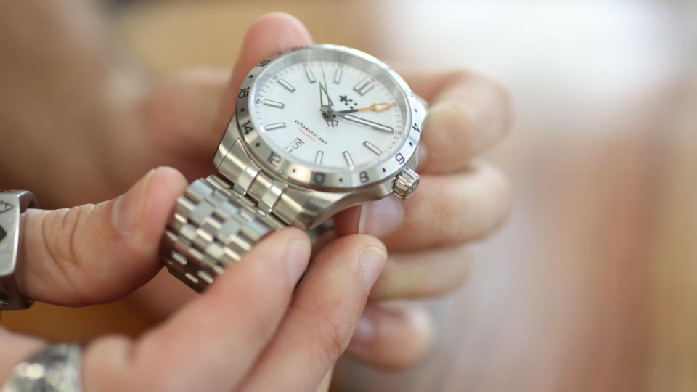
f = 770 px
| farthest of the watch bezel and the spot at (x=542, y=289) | the spot at (x=542, y=289) |
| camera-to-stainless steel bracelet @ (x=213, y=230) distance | 6.1 inches |
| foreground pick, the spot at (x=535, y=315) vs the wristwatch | the wristwatch |
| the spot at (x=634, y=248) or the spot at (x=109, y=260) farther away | the spot at (x=634, y=248) |
